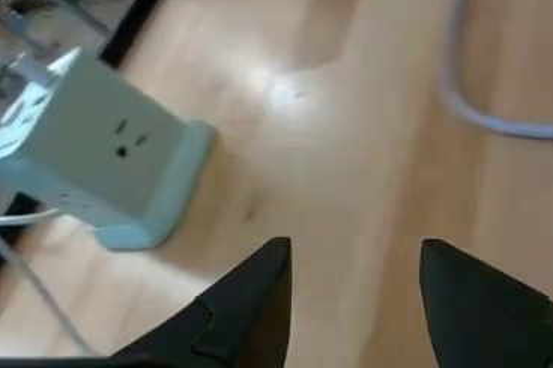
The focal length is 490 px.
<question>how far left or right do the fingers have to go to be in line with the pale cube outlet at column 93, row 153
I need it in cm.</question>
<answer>12.3 cm to the left</answer>
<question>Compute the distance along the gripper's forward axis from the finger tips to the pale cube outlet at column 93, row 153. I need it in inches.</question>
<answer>5.4 in</answer>
